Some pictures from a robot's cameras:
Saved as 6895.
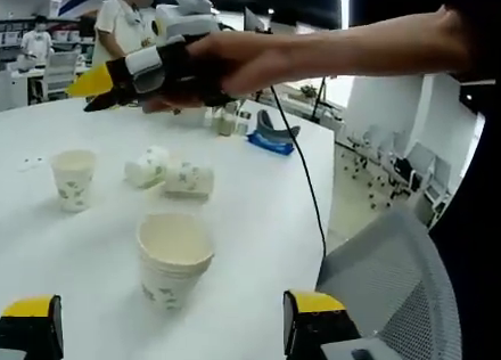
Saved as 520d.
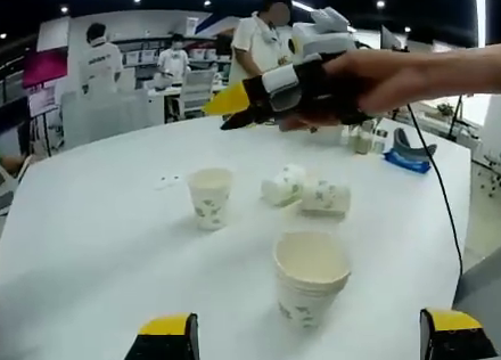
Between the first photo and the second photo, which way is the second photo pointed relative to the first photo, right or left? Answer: left
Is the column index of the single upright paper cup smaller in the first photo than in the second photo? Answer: yes
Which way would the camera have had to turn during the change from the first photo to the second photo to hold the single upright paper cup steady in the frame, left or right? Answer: right
